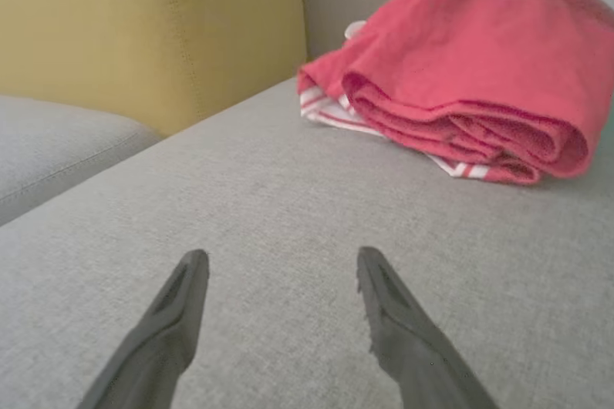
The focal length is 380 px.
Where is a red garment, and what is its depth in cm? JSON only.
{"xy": [473, 71], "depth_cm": 22.2}
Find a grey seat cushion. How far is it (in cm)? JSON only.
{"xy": [590, 281], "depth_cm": 15.0}
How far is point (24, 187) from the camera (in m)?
0.429
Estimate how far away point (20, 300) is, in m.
0.180
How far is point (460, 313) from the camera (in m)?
0.142
